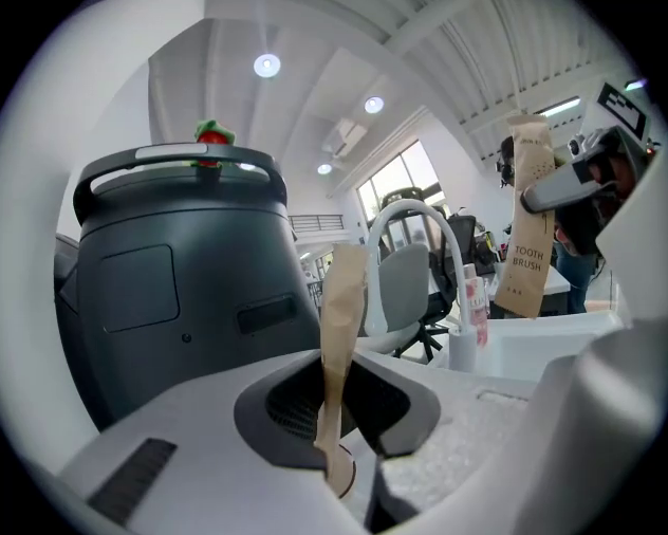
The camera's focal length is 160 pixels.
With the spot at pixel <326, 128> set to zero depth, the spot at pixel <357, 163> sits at 0.9 metres.
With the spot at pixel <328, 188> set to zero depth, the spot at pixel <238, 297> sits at -6.4 metres.
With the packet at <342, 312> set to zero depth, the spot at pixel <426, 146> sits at 3.6 metres.
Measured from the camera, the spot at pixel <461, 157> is 3.1 metres away.
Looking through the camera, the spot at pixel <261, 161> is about 0.3 metres away.
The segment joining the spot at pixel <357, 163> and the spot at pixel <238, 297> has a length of 6.4 metres.
